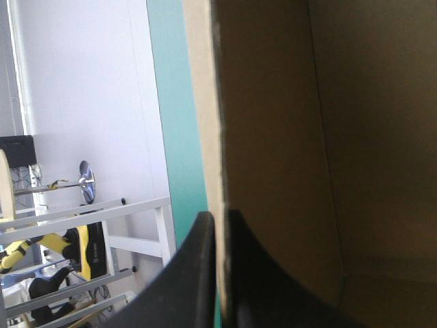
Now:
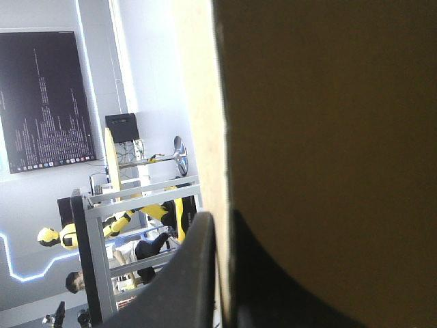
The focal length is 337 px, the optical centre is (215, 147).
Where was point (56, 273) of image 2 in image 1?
out of view
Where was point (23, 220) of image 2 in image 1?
out of view
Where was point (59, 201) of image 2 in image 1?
out of view
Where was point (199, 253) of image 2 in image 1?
on the gripper
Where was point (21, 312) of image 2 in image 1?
out of view
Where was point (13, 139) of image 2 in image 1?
out of view
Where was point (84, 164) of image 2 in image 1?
out of view
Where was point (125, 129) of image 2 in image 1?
[19, 153]
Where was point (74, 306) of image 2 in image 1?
out of view
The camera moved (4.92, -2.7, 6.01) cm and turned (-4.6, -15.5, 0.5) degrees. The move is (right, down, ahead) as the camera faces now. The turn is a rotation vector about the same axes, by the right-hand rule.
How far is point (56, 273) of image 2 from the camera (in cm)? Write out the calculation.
In image 1: out of view, so can't triangulate
Estimated depth ≈ 511.8 cm
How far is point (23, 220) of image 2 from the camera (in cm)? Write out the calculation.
In image 1: out of view, so can't triangulate
Estimated depth ≈ 516.6 cm
